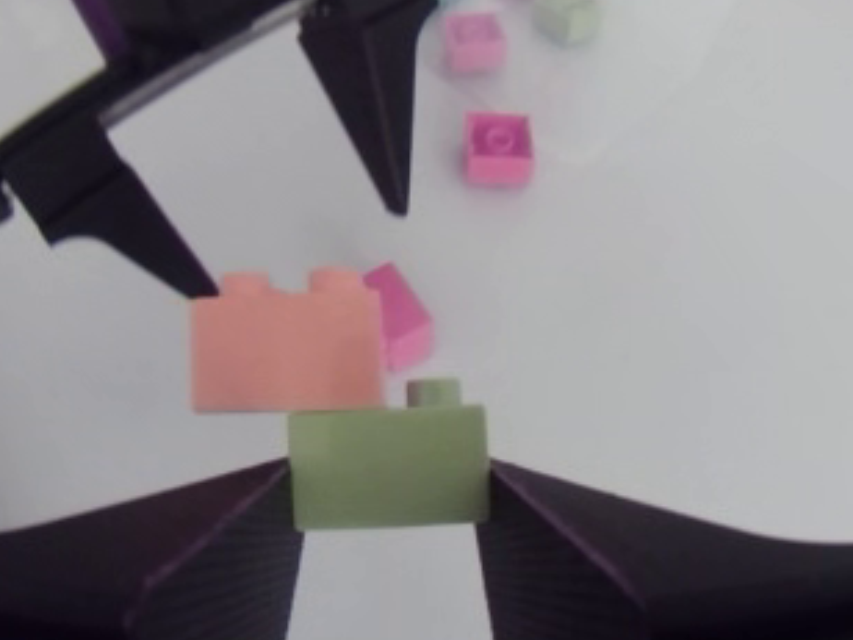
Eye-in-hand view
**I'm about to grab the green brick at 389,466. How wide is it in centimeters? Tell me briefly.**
The width of the green brick at 389,466 is 1.9cm.

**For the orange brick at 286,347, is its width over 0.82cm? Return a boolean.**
true

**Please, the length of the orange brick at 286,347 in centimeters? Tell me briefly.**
From one end to the other, the orange brick at 286,347 is roughly 3.2cm.

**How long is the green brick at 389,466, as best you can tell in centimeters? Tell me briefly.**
Physically, the green brick at 389,466 is about 3.1cm in length.

